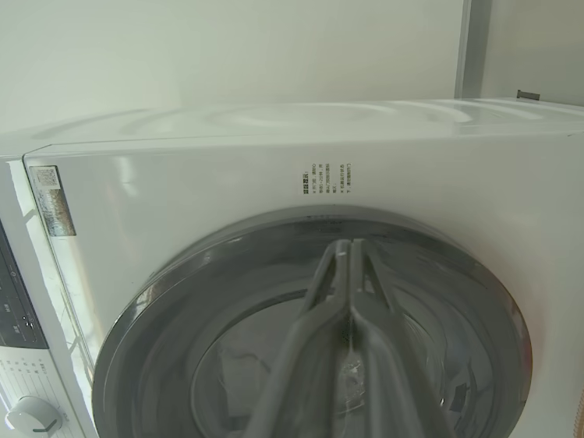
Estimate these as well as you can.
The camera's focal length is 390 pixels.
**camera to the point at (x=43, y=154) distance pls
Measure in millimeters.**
Approximately 388 mm.

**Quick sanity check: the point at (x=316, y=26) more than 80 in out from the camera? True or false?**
false

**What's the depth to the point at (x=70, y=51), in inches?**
It's 36.5 in away.

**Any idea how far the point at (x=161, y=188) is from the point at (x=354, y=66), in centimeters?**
Looks like 66.9 cm.

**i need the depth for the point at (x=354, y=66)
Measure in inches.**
Its depth is about 35.8 in.

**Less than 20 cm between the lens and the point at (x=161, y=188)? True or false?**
false

